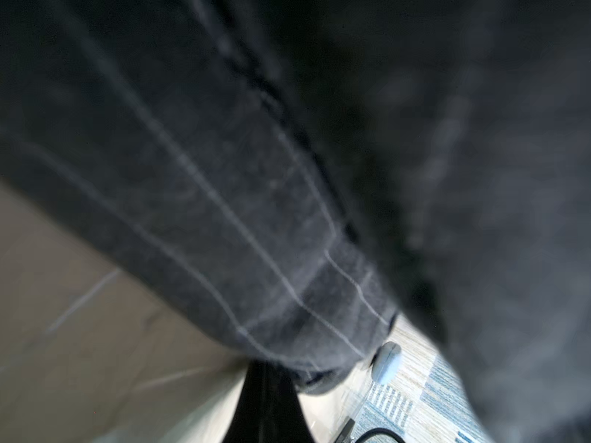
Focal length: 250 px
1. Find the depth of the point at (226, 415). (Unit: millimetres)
It's roughly 92 millimetres from the lens.
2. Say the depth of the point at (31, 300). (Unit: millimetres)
33 millimetres from the camera.
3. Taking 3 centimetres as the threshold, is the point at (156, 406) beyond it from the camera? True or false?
True
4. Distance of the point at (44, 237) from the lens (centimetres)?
Approximately 3.3 centimetres.
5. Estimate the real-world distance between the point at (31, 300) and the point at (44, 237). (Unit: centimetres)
Close to 0.9 centimetres.
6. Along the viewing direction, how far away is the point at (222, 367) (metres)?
About 0.080 metres from the camera.
